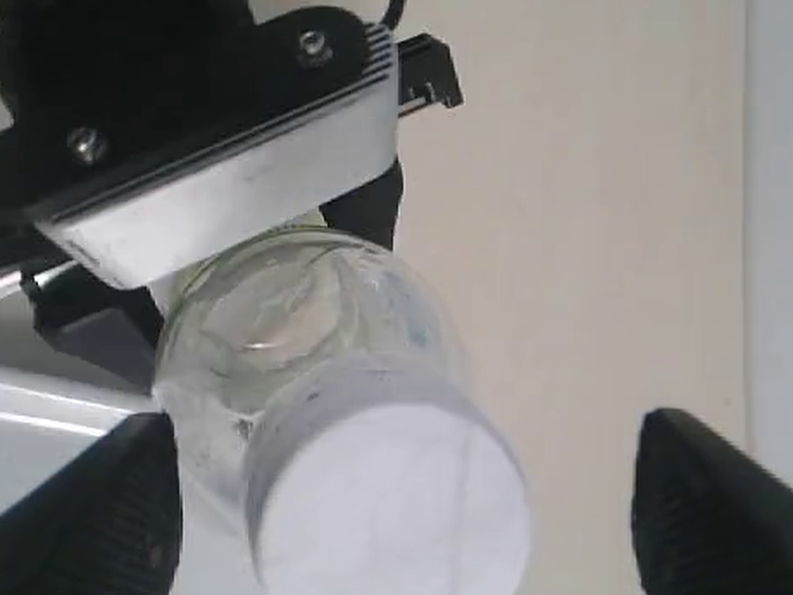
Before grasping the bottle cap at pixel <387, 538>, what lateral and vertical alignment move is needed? left 0.004 m and down 0.006 m
